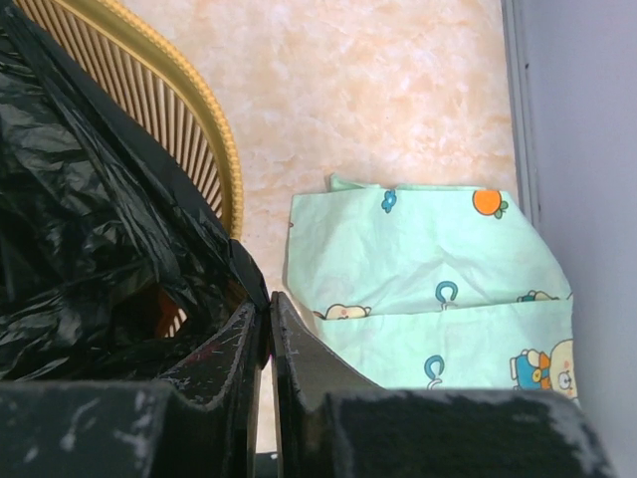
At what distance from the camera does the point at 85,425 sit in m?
0.030

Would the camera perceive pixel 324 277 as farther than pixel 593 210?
No

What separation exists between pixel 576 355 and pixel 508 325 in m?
0.117

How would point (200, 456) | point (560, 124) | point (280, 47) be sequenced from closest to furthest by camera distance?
point (200, 456) < point (280, 47) < point (560, 124)

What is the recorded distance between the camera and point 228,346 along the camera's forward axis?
0.094 m

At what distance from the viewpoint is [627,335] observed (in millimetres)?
497

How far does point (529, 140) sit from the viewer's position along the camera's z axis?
563 mm

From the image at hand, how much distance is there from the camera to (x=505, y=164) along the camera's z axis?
55.4cm

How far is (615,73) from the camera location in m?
0.512

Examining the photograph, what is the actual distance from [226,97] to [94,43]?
31.7 cm

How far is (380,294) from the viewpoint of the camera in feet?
1.533

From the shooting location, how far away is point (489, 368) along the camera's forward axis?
1.646 ft

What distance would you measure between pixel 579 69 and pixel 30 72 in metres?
0.604

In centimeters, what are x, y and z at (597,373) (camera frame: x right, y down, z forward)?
(32.4, 15.8, 53.0)

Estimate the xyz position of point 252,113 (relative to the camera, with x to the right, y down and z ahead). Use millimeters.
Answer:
(-74, -139, 470)

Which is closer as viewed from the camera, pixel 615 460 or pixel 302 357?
pixel 302 357

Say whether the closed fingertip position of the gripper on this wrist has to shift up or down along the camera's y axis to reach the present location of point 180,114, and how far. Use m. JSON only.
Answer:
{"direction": "up", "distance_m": 0.071}

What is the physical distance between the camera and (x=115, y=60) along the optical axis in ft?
0.527

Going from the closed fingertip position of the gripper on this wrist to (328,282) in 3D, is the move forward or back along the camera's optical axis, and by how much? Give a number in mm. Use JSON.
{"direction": "forward", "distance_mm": 295}

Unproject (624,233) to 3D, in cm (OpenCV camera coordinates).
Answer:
(33.4, -0.6, 50.1)

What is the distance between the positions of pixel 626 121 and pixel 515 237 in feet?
0.548

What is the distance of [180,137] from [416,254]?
1.207ft

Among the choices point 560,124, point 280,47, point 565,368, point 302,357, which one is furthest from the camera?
point 560,124

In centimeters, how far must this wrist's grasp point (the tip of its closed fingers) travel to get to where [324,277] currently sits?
29.5

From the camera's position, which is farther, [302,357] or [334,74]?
[334,74]

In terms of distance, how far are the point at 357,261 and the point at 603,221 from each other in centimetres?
29.9

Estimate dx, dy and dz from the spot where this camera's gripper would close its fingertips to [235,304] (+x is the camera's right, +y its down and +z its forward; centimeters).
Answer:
(-1.1, 0.1, 0.1)
